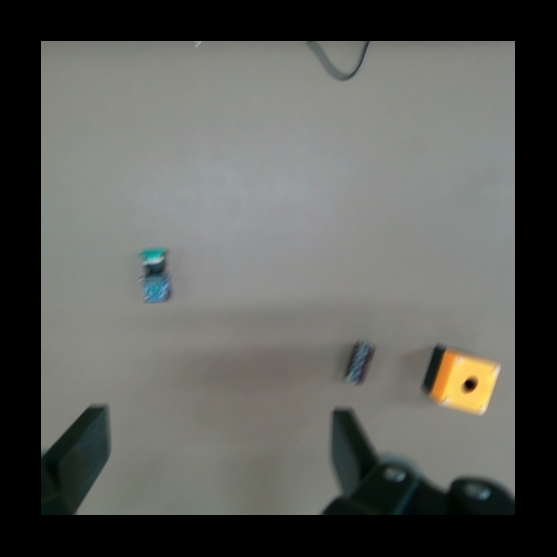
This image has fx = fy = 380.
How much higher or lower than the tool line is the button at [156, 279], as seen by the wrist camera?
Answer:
Up 1.0 cm.
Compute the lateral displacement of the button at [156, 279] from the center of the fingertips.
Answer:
Left 12.8 cm.
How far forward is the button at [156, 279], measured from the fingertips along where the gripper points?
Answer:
43.0 cm.
